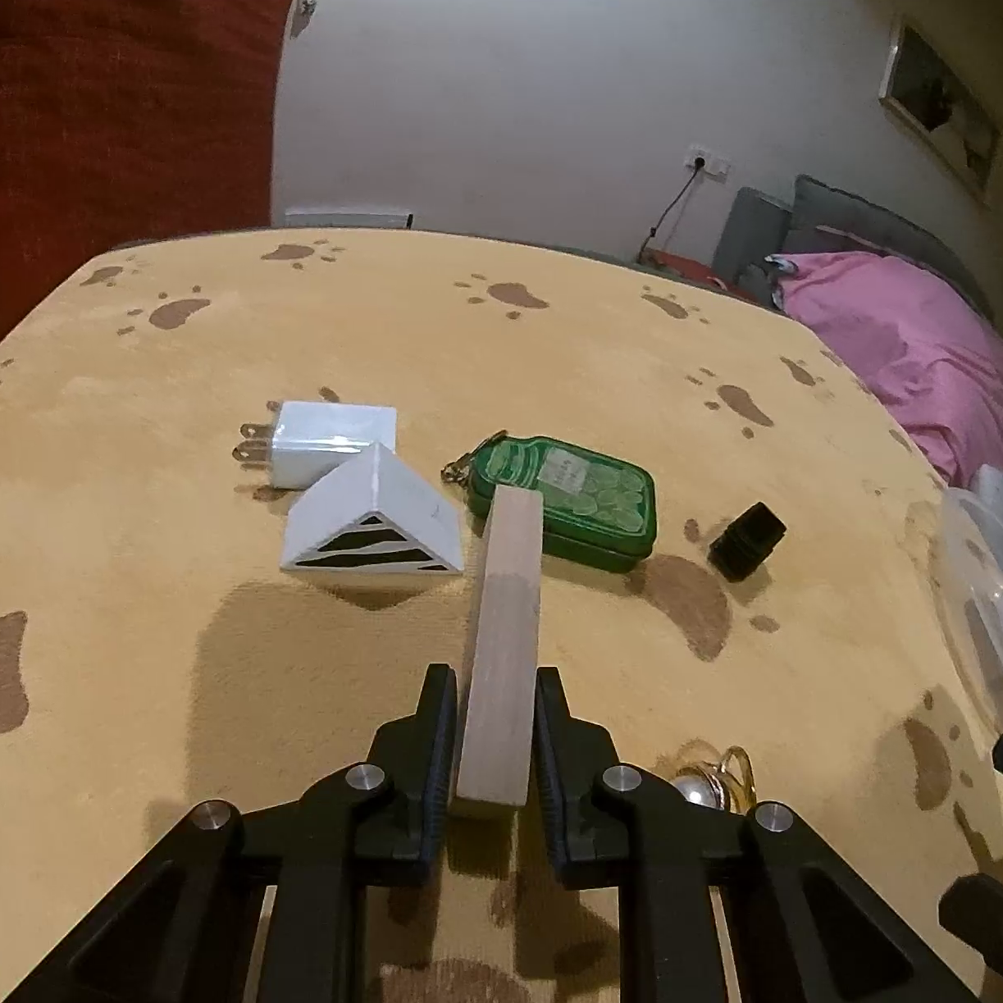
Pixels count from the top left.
Suppose a depth-based mist overlay is applied to the picture. Which of the small black cap near (749,539) or the pale wooden block near (494,736) would be hidden more by the mist?
Answer: the small black cap
To get the pale wooden block near (494,736) sliding away from the small black cap near (749,539), which side of it do I hit, left or right, camera view?
Answer: right
With the camera turned upside down around its lens axis, which side of the pale wooden block near (494,736) would the small black cap near (749,539) be on, left or right?
Answer: left
If pixels are streamed from the bottom row upward, does the pale wooden block near (494,736) arrive before the small black cap near (749,539)?
Answer: yes
